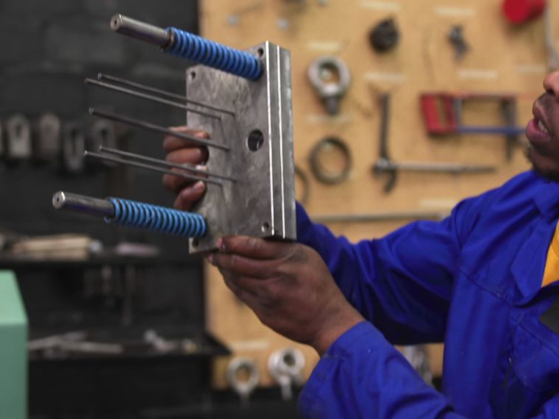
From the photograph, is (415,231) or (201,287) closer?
(415,231)

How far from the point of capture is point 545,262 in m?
1.11

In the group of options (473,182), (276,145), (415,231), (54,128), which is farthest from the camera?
(473,182)

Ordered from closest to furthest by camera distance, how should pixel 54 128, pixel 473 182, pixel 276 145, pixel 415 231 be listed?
1. pixel 276 145
2. pixel 415 231
3. pixel 54 128
4. pixel 473 182

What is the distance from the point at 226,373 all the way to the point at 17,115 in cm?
107

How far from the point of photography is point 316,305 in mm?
1018

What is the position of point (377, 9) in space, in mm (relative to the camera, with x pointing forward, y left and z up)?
(3186, -364, 741)

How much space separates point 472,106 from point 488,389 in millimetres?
2315

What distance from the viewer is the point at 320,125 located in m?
3.07

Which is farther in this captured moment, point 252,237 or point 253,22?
point 253,22

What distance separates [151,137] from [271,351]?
0.83m

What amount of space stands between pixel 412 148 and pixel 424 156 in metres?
0.05

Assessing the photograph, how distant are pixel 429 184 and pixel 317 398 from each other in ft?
7.44

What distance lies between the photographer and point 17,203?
271 cm

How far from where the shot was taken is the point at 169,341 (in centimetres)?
279

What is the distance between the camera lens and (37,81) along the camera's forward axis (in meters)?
2.77

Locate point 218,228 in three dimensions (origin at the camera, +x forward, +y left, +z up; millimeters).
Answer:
(1029, 72, -22)

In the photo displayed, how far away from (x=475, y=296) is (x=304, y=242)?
24 centimetres

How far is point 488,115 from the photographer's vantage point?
10.9 ft

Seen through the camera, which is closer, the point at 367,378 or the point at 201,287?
the point at 367,378

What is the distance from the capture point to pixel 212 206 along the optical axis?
105cm

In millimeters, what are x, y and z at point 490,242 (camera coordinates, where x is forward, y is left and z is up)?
(1201, -296, -46)

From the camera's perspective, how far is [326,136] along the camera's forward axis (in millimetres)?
3074
